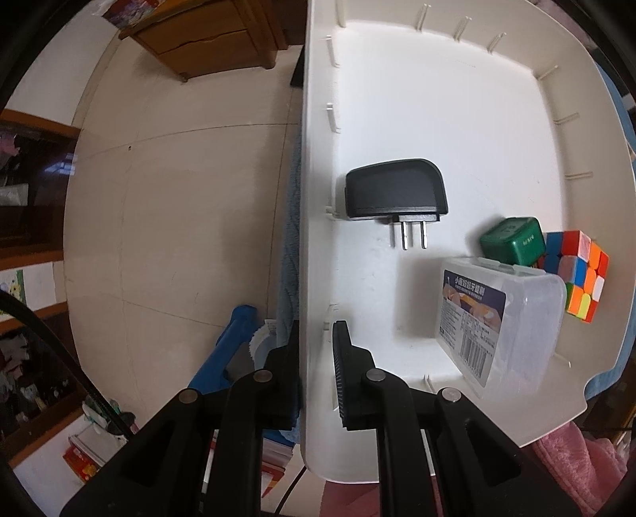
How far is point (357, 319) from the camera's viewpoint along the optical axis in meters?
0.188

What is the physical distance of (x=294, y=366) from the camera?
8.9cm

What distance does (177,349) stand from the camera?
0.950 metres

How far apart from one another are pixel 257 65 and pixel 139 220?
868 mm

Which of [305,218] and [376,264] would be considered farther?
[376,264]

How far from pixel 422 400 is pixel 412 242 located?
0.127 metres

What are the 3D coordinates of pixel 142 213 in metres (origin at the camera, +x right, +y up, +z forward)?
(-0.799, 0.234, 0.871)

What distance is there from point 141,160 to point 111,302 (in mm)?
753

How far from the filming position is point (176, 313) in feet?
3.042

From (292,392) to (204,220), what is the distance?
0.937 metres

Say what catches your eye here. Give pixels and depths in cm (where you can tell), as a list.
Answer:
- clear plastic box (496, 322)
- wooden cabinet (207, 35)
- colourful puzzle cube (576, 274)
- green cube (512, 240)
- white bin (318, 167)
- black plug adapter (393, 195): 14.0 cm

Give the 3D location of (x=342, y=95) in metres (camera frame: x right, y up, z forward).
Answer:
(0.017, 0.134, 0.159)

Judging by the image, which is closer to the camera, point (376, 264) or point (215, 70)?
point (376, 264)

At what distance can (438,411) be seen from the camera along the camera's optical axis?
0.204ft

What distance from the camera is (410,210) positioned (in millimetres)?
140

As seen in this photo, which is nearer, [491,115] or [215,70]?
[491,115]

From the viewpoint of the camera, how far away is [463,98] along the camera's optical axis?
0.151 metres

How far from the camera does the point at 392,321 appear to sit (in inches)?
7.31
